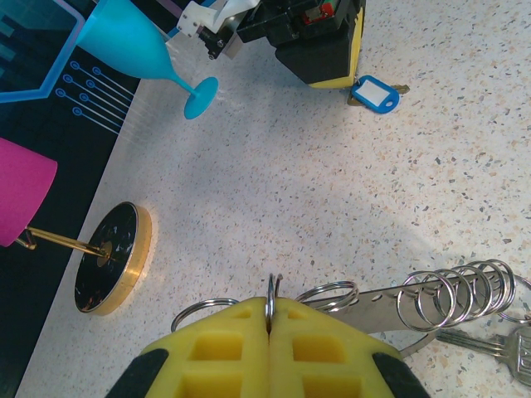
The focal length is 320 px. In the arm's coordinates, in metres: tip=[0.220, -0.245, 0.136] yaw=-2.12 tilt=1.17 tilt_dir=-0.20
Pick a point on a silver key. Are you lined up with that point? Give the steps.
Silver key: pixel (502, 349)
Spot straight below the gripper: (416, 359)
Error right in the picture ≈ 0.041 m
Error up in the picture ≈ 0.002 m
Picture right, in the arm's axes = (cos(yaw), sin(yaw)) = (cos(-2.12), sin(-2.12)) = (-0.522, -0.853)
Picture up, in the arm's axes = (-sin(yaw), cos(yaw)) = (0.853, -0.522)
Move = error right × picture right + error up × picture up = 0.041 × (-0.522, -0.853) + 0.002 × (0.853, -0.522) = (-0.020, -0.036) m
Goal = tip + move = (0.220, -0.245) + (-0.020, -0.036) = (0.200, -0.281) m
Distance to move = √((-0.020)² + (-0.036)²) = 0.041 m
Lined up (within 0.02 m)? 0.041 ≥ 0.02, so no
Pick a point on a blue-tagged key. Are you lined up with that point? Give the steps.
Blue-tagged key: pixel (375, 93)
Spot straight below the gripper: (416, 359)
Error right in the picture ≈ 0.018 m (as if seen from straight overhead; perspective puts the point's pixel left of the landing spot)
Error up in the picture ≈ 0.194 m
Picture right, in the arm's axes = (cos(yaw), sin(yaw)) = (cos(-2.12), sin(-2.12)) = (-0.522, -0.853)
Picture up, in the arm's axes = (-sin(yaw), cos(yaw)) = (0.853, -0.522)
Move = error right × picture right + error up × picture up = 0.018 × (-0.522, -0.853) + 0.194 × (0.853, -0.522) = (0.156, -0.117) m
Goal = tip + move = (0.220, -0.245) + (0.156, -0.117) = (0.376, -0.362) m
Distance to move = √(0.156² + (-0.117)²) = 0.195 m
Lined up (within 0.02 m)? 0.195 ≥ 0.02, so no
